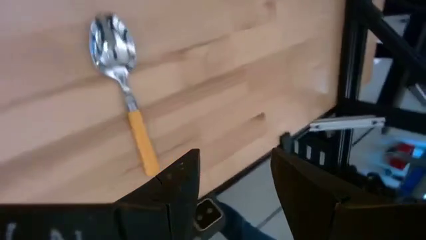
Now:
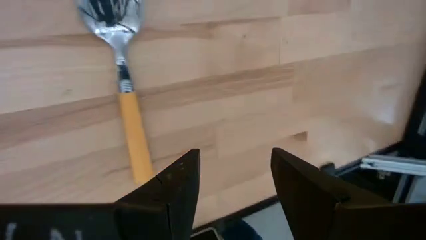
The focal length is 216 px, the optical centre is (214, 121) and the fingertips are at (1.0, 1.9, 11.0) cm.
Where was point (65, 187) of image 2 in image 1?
[95, 188]
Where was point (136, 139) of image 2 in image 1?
[143, 143]
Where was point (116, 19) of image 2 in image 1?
[117, 61]
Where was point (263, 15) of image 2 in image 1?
[217, 36]
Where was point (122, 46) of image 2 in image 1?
[124, 79]
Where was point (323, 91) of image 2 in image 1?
[270, 80]
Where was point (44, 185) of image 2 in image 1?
[81, 189]
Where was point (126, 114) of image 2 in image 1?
[134, 126]
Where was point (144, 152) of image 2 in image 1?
[151, 151]
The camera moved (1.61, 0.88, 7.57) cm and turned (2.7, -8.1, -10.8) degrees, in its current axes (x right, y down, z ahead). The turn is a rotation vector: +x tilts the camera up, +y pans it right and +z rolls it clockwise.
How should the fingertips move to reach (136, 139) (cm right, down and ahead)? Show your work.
In image 1: (143, 143)
Lens distortion: small
Without the rotation = (143, 143) rotated by (-2.7, 8.1, 10.8) degrees = (171, 142)
Disparity in x = 171 - 136 = 35 px
Pixels from centre = 171 - 214 = -43 px
Depth = (focal length * move right - pixels from centre * move ahead) / disparity = (216 * 1.61 - (-43) * 7.57) / 35 = (347.76 - (-325.51)) / 35 = 673.27 / 35 = 19.2 cm
Right of the camera: about -7.1 cm
Down from the camera: about 1.5 cm
From the fingertips = (right, down, depth) - fingertips = (-7.1, 1.5, 19.2) - (1.0, 1.9, 11.0) = (-8.1, -0.4, 8.2) cm
Between the fingers? no
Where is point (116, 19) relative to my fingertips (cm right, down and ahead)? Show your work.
In image 1: (117, 61)
Lens distortion: small
Without the rotation = (117, 61) rotated by (-2.7, 8.1, 10.8) degrees = (164, 61)
Disparity in x = 164 - 116 = 48 px
Pixels from centre = 164 - 214 = -50 px
Depth = (focal length * move right - pixels from centre * move ahead) / disparity = (216 * 1.61 - (-50) * 7.57) / 48 = (347.76 - (-378.5)) / 48 = 726.26 / 48 = 15.1 cm
Right of the camera: about -7.0 cm
Down from the camera: about -7.2 cm
From the fingertips = (right, down, depth) - fingertips = (-7.0, -7.2, 15.1) - (1.0, 1.9, 11.0) = (-8.0, -9.1, 4.1) cm
Between the fingers? no
